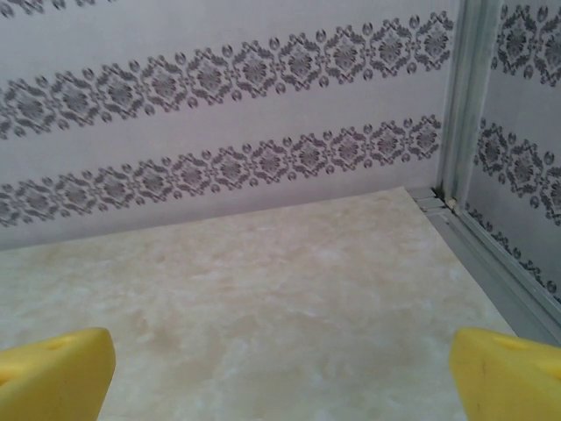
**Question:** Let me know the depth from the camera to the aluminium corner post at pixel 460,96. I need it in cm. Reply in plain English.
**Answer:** The aluminium corner post at pixel 460,96 lies at roughly 44 cm from the camera.

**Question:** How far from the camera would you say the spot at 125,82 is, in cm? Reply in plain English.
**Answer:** The spot at 125,82 has a depth from the camera of 42 cm.

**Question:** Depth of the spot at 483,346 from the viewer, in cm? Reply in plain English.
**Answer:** Relative to the camera, the spot at 483,346 sits at a depth of 8 cm.

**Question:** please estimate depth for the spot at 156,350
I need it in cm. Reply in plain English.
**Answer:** The camera sees the spot at 156,350 at a depth of 34 cm.

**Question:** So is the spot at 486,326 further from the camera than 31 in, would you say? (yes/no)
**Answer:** no

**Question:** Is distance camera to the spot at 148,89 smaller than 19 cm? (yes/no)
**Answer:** no

